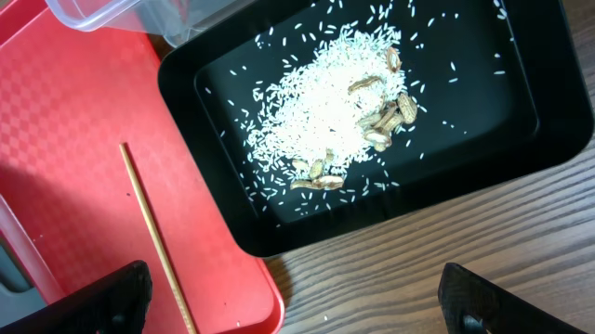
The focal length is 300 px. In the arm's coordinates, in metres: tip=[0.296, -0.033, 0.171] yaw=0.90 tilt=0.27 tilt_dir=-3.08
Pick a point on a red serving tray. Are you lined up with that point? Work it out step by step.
Red serving tray: pixel (81, 103)
Going straight down, the gripper lands at: (332, 160)
Gap right in the picture: about -0.258 m
Gap up in the picture: about 0.047 m
Picture right, in the arm's axes = (cos(yaw), sin(yaw)) = (cos(0.90), sin(0.90)) = (0.622, 0.783)
Picture up, in the arm's axes = (-sin(yaw), cos(yaw)) = (-0.783, 0.622)
Move = gap right * picture right + gap up * picture up = -0.258 * (0.622, 0.783) + 0.047 * (-0.783, 0.622) = (-0.197, -0.173) m
New position = tip + move = (0.296, -0.033) + (-0.197, -0.173) = (0.099, -0.206) m
Distance to move = sqrt((-0.197)^2 + (-0.173)^2) = 0.262 m
Lined up (within 0.02 m)? 0.262 >= 0.02, so no
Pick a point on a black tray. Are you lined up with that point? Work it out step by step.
Black tray: pixel (517, 112)
Going straight down, the gripper lands at: (332, 160)
Gap right in the picture: about 0.140 m
Gap up in the picture: about 0.044 m
Picture right, in the arm's axes = (cos(yaw), sin(yaw)) = (cos(0.90), sin(0.90)) = (0.622, 0.783)
Picture up, in the arm's axes = (-sin(yaw), cos(yaw)) = (-0.783, 0.622)
Move = gap right * picture right + gap up * picture up = 0.140 * (0.622, 0.783) + 0.044 * (-0.783, 0.622) = (0.053, 0.137) m
New position = tip + move = (0.296, -0.033) + (0.053, 0.137) = (0.349, 0.104) m
Distance to move = sqrt(0.053^2 + 0.137^2) = 0.147 m
Lined up (within 0.02 m)? 0.147 >= 0.02, so no
